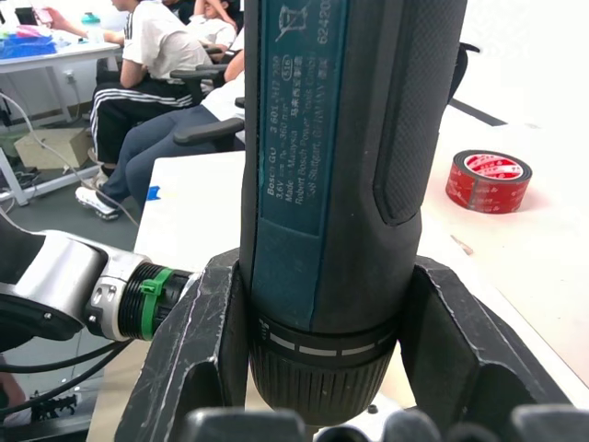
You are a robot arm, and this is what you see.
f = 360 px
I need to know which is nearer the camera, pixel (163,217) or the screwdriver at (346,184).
the screwdriver at (346,184)
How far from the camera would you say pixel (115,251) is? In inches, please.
10.5 in
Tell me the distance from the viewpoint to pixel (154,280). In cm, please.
25.0 cm
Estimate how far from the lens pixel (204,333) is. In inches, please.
2.4 in
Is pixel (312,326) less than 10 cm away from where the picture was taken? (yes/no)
yes
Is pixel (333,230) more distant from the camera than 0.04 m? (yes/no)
yes
